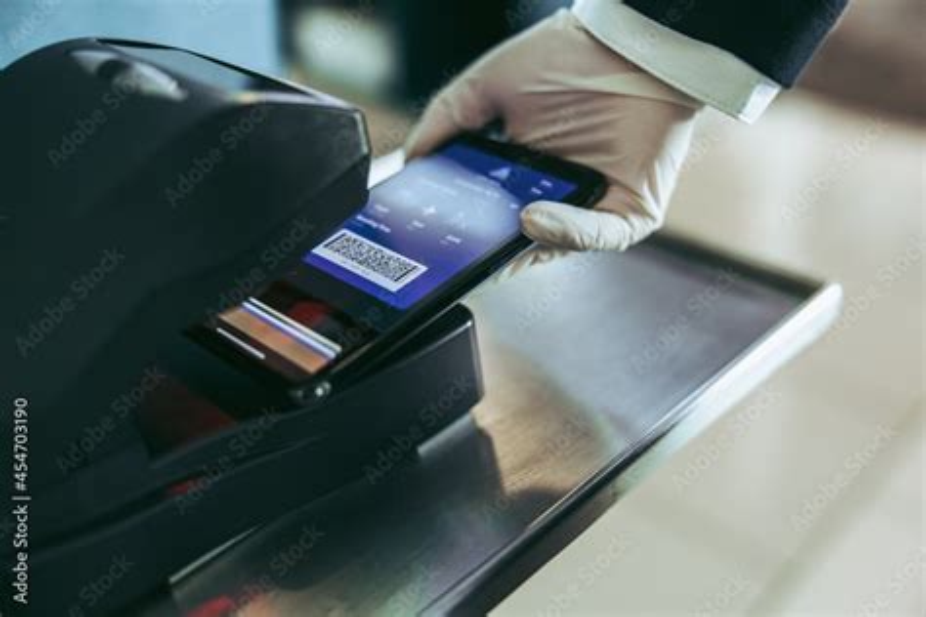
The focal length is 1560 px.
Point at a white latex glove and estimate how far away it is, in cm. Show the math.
Location: (575, 127)
Edge pixels: (473, 65), (669, 190)
Apparent size = sqrt((669 - 473)**2 + (190 - 65)**2) = 232 px
Physical size ~ 9.1 cm
Distance from the camera = focal length * physical size / apparent size = 1560 * 9.1 / 232 = 61.2 cm
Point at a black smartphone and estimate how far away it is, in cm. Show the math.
Location: (395, 260)
Edge pixels: (239, 366), (559, 159)
Apparent size = sqrt((559 - 239)**2 + (366 - 159)**2) = 381 px
Physical size ~ 13.0 cm
Distance from the camera = focal length * physical size / apparent size = 1560 * 13.0 / 381 = 53.2 cm
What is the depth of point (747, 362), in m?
0.57
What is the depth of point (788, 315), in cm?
60.2
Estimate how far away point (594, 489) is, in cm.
51.9
